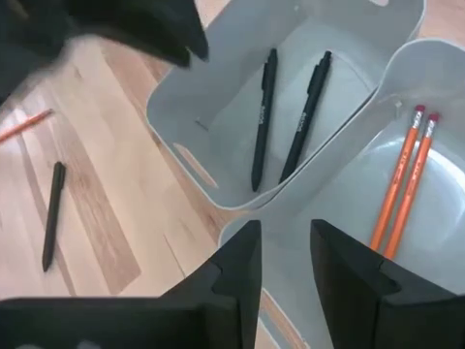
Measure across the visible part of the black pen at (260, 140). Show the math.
Actual size ≈ 14.4 cm
Edges: (254, 191), (272, 49)
Size in pixels = √((272 - 254)² + (191 - 49)²) = 143 px
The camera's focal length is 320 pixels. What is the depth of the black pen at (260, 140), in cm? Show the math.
Depth = focal length · actual size / size in pixels = 320 · 14.4 / 143 = 32.2 cm
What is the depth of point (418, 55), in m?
0.195
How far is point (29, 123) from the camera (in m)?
0.470
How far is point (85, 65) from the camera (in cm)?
45.0
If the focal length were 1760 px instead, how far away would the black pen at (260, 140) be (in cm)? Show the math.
Depth = focal length · actual size / size in pixels = 1760 · 14.4 / 143 = 177.2 cm
